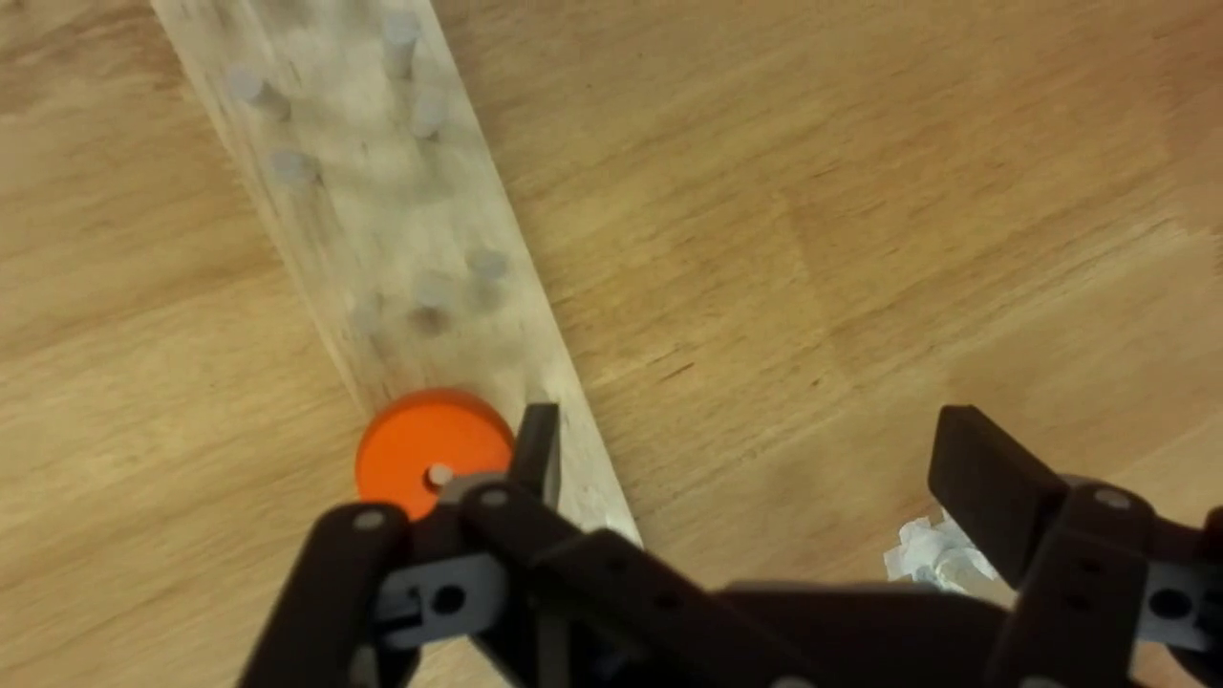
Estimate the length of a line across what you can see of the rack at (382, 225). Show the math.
Actual size ≈ 5.5 cm
Edges: (309, 315), (513, 211)
Apparent size = sqrt((513 - 309)^2 + (315 - 211)^2) = 229 px
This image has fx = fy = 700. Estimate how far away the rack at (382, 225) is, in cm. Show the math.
Depth = focal length * actual size / apparent size = 700 * 5.5 / 229 = 16.8 cm
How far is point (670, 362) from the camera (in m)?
0.207
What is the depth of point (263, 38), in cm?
15.1
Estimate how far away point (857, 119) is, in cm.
20.8
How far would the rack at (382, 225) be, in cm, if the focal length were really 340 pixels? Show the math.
Depth = focal length * actual size / apparent size = 340 * 5.5 / 229 = 8.2 cm
